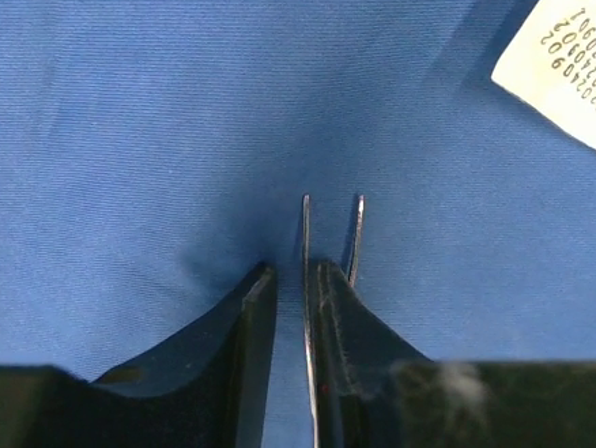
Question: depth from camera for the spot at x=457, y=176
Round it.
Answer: approximately 0.13 meters

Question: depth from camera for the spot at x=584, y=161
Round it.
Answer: approximately 0.13 meters

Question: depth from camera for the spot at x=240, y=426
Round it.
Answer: approximately 0.08 meters

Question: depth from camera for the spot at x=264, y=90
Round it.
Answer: approximately 0.13 meters

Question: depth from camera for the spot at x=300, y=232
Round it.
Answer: approximately 0.14 meters

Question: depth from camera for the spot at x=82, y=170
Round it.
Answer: approximately 0.14 meters

